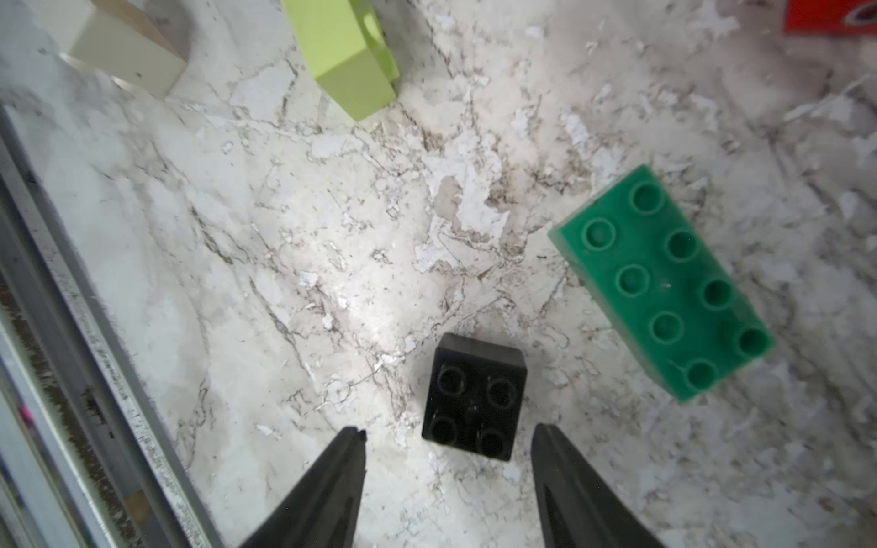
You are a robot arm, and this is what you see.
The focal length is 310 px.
If the black brick located at (474, 393) and the green oblong brick located at (664, 284) were accidentally swapped, on which side of the green oblong brick located at (664, 284) would the black brick located at (474, 393) then be, right or left?
=> Right.
Looking from the camera, on which side of the green oblong brick located at (664, 284) would you find the black brick located at (474, 393), left or right?
=> Left.
Trimming the image from the bottom edge upward, which of the green oblong brick located at (664, 284) or the black brick located at (474, 393) stays visible longer?
=> The green oblong brick.
